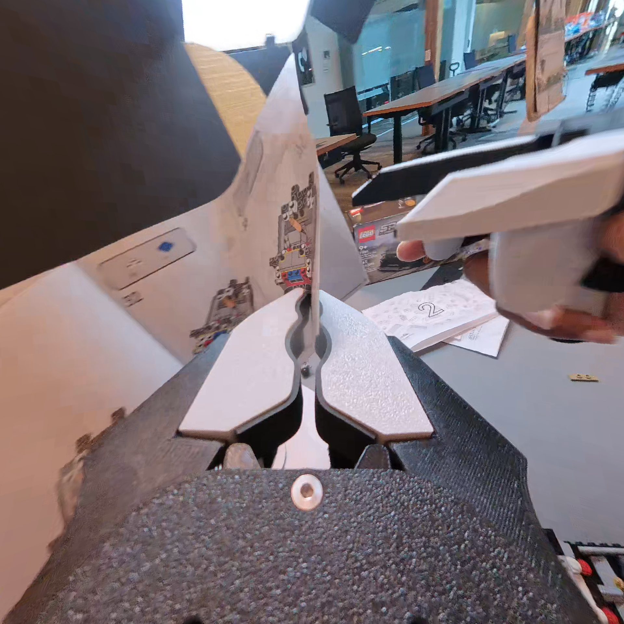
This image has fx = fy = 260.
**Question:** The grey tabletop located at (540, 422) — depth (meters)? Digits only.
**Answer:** 0.283

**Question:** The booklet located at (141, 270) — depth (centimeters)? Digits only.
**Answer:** 14.9

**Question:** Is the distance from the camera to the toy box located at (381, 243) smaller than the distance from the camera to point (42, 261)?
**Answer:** No

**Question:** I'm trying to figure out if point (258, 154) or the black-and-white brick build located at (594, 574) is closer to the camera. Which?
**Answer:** point (258, 154)

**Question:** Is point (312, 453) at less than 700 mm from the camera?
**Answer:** Yes

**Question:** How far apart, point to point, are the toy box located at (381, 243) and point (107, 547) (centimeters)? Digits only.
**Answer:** 48.8

